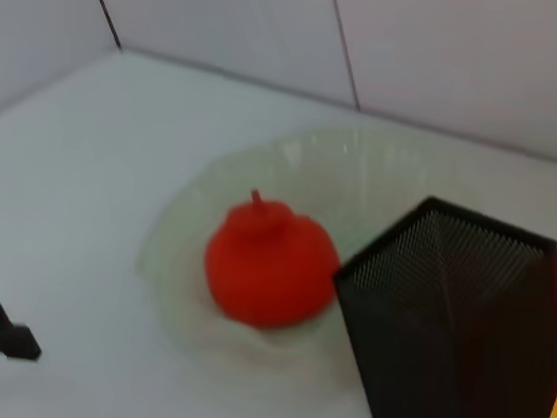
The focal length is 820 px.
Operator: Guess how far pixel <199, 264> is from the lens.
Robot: about 55.2 cm
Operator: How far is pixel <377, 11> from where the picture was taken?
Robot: about 64.2 cm
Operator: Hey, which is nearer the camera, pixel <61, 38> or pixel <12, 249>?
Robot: pixel <12, 249>
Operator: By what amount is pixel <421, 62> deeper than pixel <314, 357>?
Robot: about 14.4 cm
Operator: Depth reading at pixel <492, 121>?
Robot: about 61.9 cm
